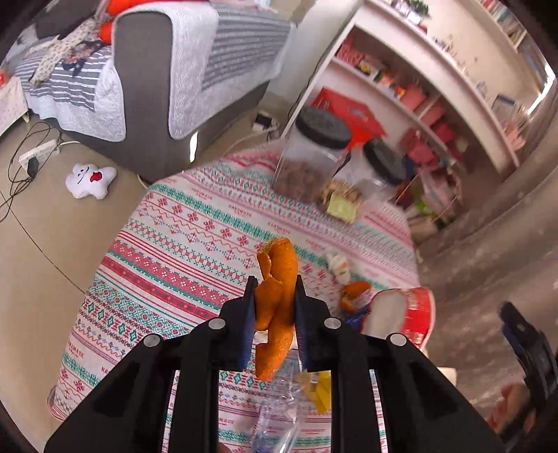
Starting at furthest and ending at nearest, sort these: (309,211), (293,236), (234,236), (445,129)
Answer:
(445,129) > (309,211) > (293,236) > (234,236)

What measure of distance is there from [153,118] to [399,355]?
1.759 feet

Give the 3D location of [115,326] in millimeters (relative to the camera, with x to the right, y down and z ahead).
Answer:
(-209, 127, 204)

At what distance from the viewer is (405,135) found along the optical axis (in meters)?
1.022

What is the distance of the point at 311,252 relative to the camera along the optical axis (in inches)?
15.25

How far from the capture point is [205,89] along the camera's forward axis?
0.425 m

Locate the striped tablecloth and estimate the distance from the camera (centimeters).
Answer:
[181, 244], 30.0 centimeters

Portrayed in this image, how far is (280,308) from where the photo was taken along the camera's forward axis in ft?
0.337

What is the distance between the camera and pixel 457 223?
0.760 m

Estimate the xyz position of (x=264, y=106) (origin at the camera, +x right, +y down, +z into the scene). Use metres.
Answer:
(-0.059, -0.695, 1.056)

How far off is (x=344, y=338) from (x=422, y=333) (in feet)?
0.904

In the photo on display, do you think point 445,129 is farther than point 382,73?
Yes

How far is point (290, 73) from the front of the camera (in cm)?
92.0

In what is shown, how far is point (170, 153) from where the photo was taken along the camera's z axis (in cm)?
48.3

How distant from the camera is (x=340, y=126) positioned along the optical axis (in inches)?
12.68

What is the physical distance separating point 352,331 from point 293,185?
34.9 cm

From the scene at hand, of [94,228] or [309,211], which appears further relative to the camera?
[94,228]

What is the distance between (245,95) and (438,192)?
988mm

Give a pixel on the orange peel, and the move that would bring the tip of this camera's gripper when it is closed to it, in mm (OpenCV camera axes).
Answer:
(277, 297), offset (2, -2, -27)
